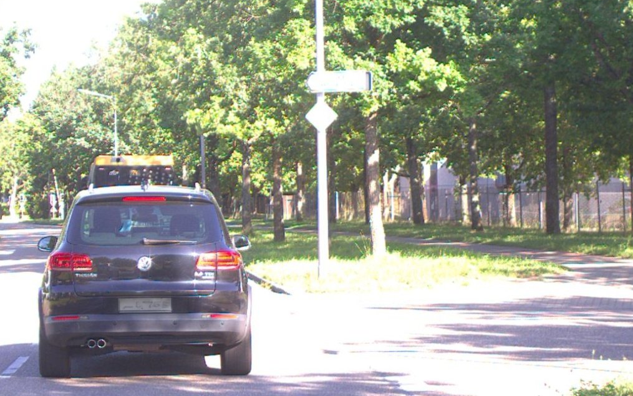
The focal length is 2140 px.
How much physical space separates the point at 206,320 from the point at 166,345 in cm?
38

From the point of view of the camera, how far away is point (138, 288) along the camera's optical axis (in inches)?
678

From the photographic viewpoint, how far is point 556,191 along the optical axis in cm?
7845

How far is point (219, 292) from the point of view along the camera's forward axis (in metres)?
17.4

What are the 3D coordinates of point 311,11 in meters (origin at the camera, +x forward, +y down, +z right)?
(42.72, -3.69, -0.10)

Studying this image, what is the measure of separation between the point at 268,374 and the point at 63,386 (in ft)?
5.68

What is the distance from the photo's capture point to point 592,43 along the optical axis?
50.7 metres

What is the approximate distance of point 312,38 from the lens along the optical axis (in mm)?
41845

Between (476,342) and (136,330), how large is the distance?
20.0ft

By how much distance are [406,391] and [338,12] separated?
88.8ft

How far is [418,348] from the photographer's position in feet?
71.6

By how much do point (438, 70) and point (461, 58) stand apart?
1.98m

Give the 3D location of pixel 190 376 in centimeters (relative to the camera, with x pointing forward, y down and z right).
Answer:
(1832, 153, -108)

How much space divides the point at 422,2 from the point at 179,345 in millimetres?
25438

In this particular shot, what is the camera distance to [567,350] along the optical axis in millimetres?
21238

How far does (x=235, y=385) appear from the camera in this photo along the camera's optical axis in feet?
57.9

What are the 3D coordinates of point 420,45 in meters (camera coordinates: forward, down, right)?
(42.27, -2.99, 2.03)

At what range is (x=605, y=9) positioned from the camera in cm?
4987
